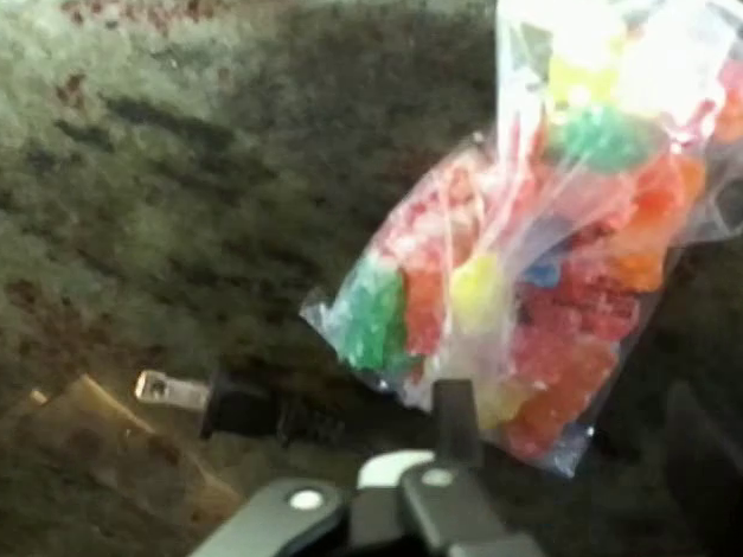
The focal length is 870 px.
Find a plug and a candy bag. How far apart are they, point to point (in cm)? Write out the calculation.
Plug: at (241, 407), depth ≈ 21.8 cm
Candy bag: at (504, 282), depth ≈ 19.7 cm
Gap in the image plane ≈ 7.0 cm
Depth gap = 21.8 - 19.7 = 2.1 cm
Straight-line distance = √(gap in the image plane² + depth gap²) = √(7.0² + 2.1²) = 7.3 cm
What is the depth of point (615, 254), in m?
0.205
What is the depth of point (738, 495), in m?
0.132
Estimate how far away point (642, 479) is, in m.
0.242
